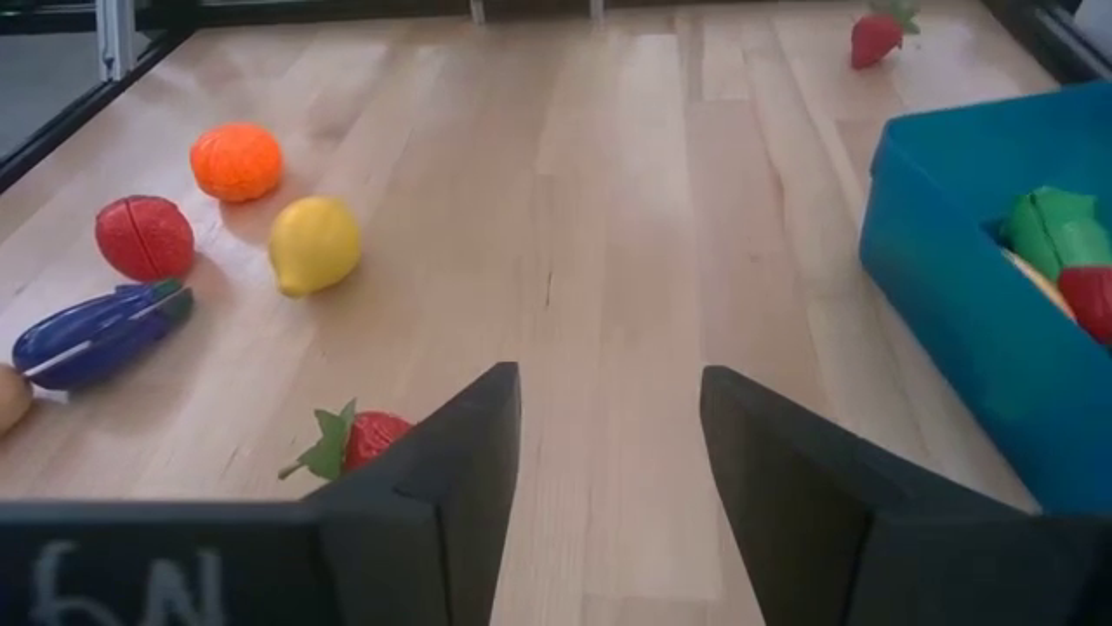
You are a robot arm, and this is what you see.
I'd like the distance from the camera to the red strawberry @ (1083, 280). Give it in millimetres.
Roughly 212 millimetres from the viewpoint.
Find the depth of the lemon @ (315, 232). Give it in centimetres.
Its depth is about 28 centimetres.
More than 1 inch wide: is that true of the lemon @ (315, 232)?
Yes
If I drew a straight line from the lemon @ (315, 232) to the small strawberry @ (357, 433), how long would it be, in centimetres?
My estimate is 11 centimetres.
